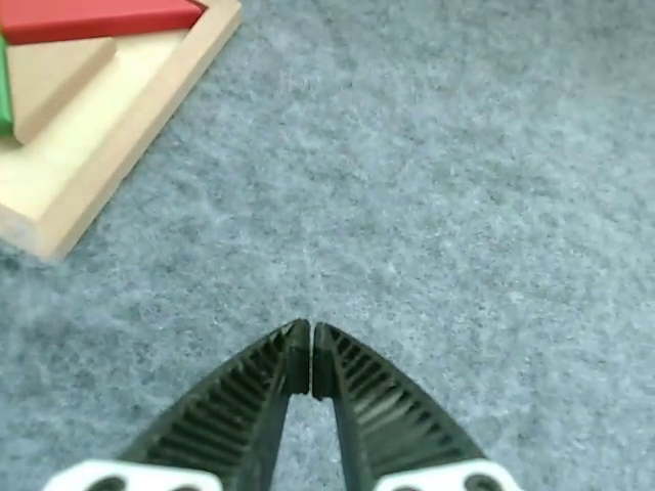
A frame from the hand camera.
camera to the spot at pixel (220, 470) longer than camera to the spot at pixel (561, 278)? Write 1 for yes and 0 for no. 0
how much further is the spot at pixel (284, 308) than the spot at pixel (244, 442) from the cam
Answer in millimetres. ~71 mm
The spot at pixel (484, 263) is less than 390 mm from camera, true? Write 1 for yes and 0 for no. 1
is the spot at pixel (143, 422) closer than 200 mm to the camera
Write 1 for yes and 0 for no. 1
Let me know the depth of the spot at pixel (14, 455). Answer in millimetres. ~128 mm
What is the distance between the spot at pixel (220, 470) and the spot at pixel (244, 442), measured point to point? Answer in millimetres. ~7 mm
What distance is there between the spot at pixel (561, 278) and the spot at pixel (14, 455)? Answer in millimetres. ~188 mm
